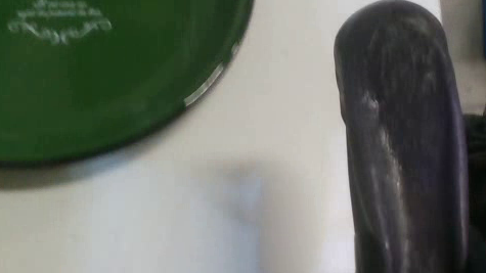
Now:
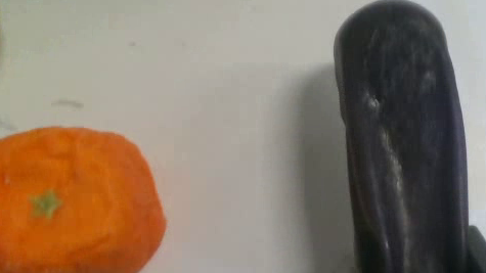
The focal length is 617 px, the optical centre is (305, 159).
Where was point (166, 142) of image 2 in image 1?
out of view
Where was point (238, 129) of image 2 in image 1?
out of view
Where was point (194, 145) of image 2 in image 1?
out of view
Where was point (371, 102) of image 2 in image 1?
moved
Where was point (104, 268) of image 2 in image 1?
out of view
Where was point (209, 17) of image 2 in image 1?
[137, 213]
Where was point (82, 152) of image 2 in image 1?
out of view
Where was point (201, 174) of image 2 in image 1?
out of view
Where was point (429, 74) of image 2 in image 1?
moved
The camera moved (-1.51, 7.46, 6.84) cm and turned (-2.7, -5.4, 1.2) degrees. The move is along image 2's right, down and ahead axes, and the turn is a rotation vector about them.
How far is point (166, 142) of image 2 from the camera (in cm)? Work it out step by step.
Match in image 1: out of view, so can't triangulate
Estimated depth ≈ 25.0 cm
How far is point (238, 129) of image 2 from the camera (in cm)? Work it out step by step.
Match in image 1: out of view, so can't triangulate
Estimated depth ≈ 25.3 cm
